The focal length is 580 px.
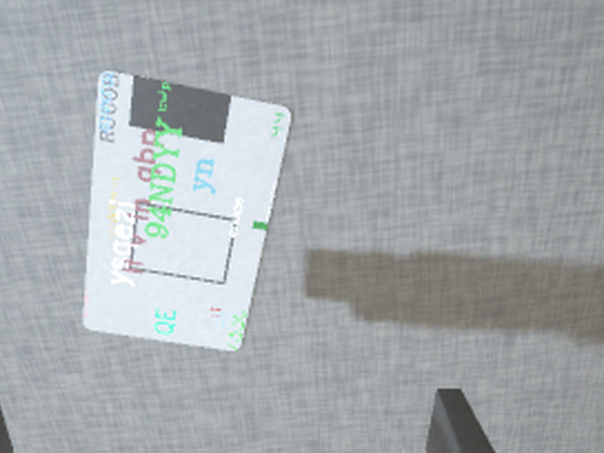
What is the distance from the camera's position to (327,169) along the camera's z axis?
176 millimetres

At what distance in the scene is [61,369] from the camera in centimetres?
19.7

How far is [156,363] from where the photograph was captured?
0.199 m

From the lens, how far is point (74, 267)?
182 mm

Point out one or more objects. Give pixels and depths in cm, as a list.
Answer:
- card (178,209): 17.6 cm

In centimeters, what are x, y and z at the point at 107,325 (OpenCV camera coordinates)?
(-6.6, 3.4, 19.0)

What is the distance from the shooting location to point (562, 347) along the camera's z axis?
0.690ft

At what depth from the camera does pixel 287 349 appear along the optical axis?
0.660ft

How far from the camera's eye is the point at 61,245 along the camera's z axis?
0.178 metres

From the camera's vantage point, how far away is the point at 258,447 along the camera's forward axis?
0.219 metres
